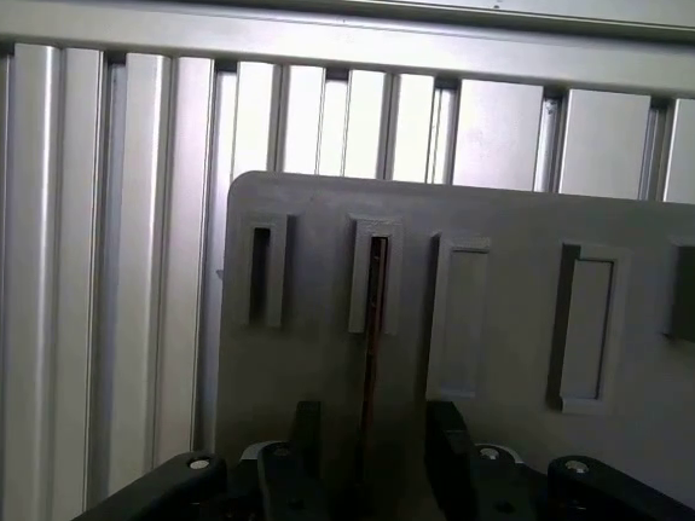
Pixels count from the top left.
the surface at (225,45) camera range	0.168 metres.
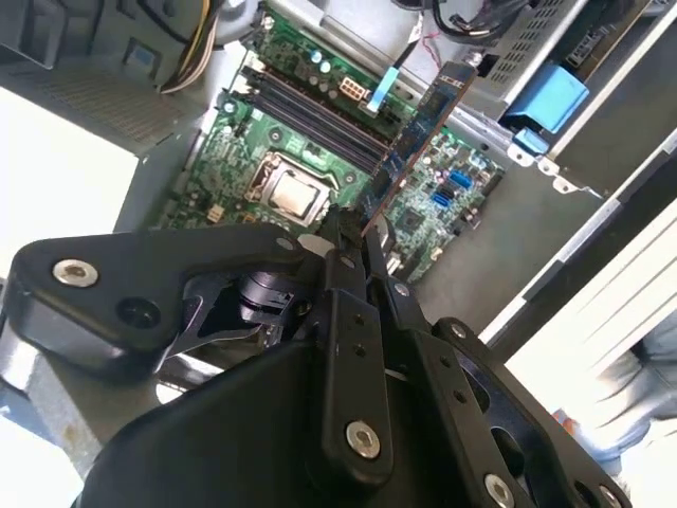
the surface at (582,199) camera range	0.281 metres.
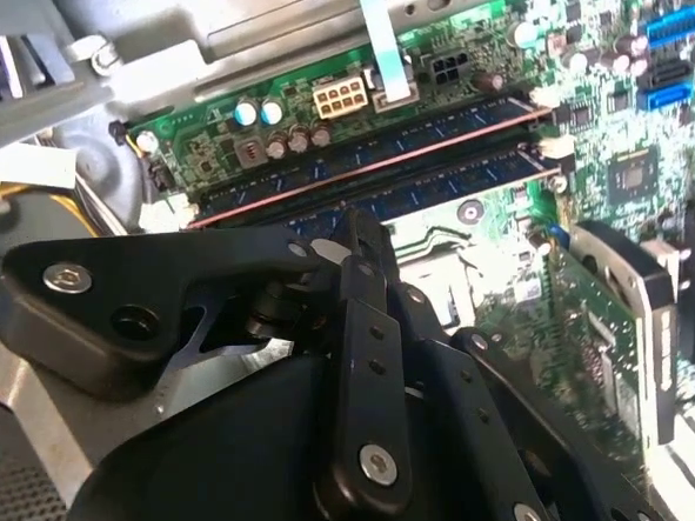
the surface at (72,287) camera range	0.068 metres.
